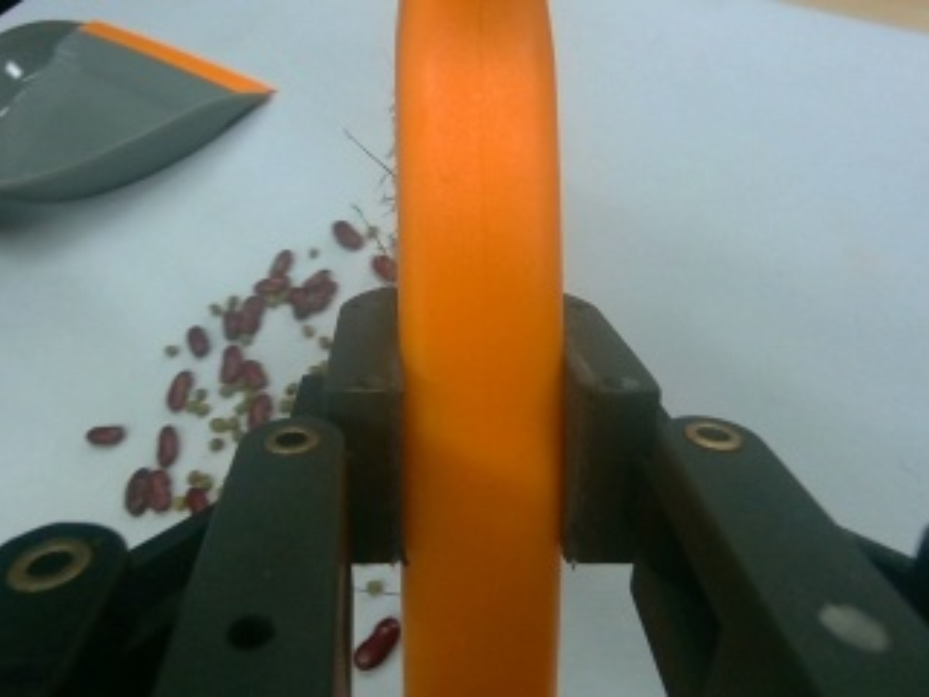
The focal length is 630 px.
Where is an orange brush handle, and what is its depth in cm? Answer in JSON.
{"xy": [480, 286], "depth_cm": 7.0}
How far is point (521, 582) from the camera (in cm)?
7.7
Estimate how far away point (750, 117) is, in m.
0.271
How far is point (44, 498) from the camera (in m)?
0.234
